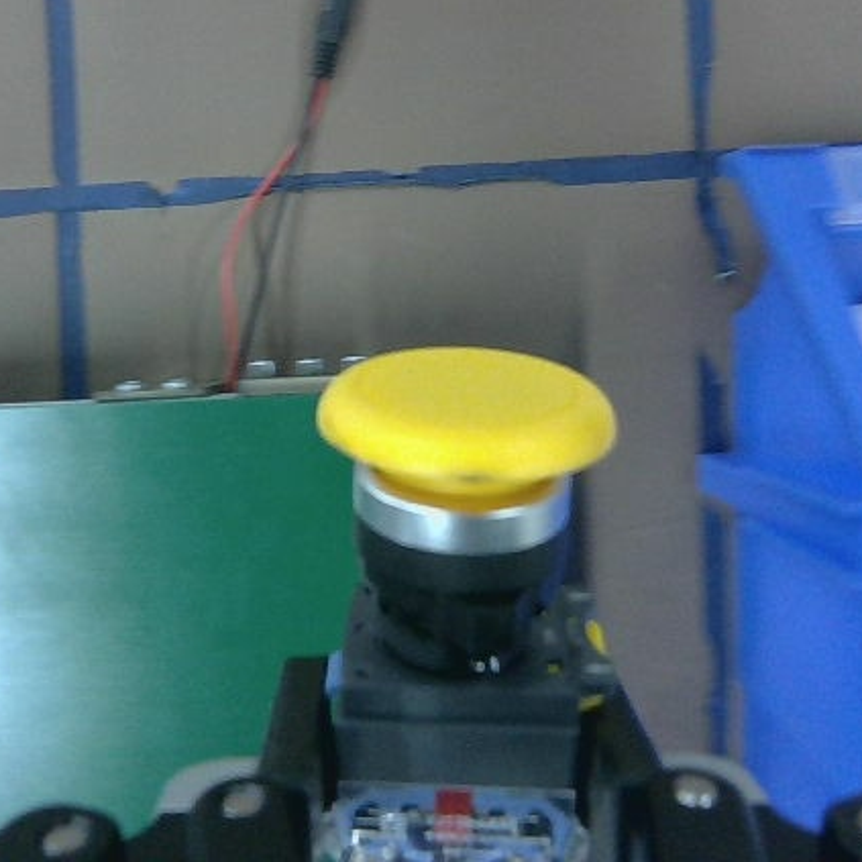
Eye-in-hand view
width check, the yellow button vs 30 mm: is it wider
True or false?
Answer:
True
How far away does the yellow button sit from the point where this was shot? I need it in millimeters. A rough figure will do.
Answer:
127 mm
